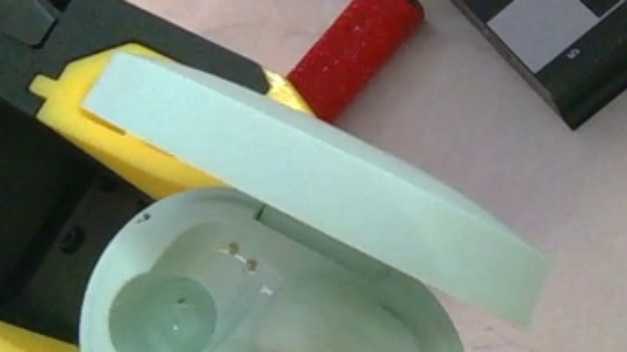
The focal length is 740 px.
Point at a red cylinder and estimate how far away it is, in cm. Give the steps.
Position in the image: (383, 16)
Edge pixels: (331, 26), (379, 68)
Span in pixels = √((379 − 331)² + (68 − 26)²) = 64 px
True span ≈ 3.7 cm
Depth = focal length × true span ÷ span in pixels = 740 × 3.7 ÷ 64 = 42.8 cm
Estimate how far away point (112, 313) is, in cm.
10.7
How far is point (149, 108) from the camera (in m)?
0.088
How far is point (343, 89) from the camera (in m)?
0.432
